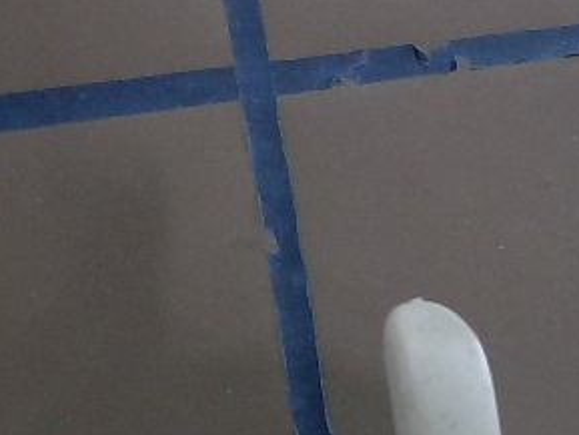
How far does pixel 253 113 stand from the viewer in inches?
9.95

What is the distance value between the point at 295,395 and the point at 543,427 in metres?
0.07

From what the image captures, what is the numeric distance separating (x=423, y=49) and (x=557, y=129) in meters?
0.05

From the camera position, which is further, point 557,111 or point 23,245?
point 557,111

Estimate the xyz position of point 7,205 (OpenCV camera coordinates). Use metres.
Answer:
(-0.069, -0.003, 0.241)

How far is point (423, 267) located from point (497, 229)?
0.080 ft

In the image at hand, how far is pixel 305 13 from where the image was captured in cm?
25.8

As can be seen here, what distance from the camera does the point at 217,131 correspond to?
251 mm

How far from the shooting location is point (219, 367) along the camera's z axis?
0.24m

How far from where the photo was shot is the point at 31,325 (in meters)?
0.24

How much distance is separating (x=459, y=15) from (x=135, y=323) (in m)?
0.12

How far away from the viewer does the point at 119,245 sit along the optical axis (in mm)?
243

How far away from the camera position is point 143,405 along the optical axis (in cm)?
24.0

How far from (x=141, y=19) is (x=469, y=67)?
0.305 ft

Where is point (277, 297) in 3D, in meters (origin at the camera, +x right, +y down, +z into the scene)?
(-0.003, 0.021, 0.248)

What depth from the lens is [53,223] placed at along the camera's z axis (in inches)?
9.52

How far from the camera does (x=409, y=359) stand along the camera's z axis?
152 millimetres

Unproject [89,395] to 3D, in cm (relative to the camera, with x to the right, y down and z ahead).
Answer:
(-4.8, 4.3, 23.8)

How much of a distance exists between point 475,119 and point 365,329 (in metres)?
0.07
